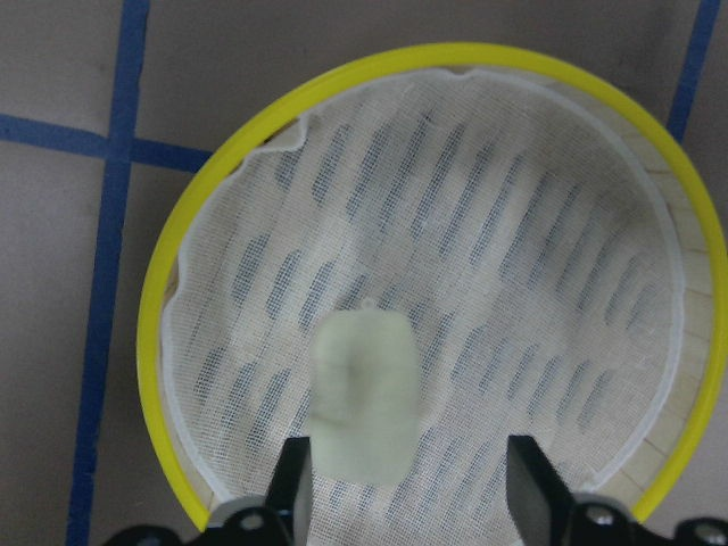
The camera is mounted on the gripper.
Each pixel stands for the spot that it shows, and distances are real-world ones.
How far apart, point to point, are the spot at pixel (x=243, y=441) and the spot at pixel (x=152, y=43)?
Roughly 16.7 centimetres
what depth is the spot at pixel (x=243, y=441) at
Roughly 22.1 centimetres
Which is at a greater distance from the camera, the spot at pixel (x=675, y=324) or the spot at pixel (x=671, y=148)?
The spot at pixel (x=675, y=324)
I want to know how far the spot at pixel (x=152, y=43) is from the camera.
Roughly 21.0 centimetres
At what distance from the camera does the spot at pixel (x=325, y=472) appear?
Roughly 23.4 centimetres
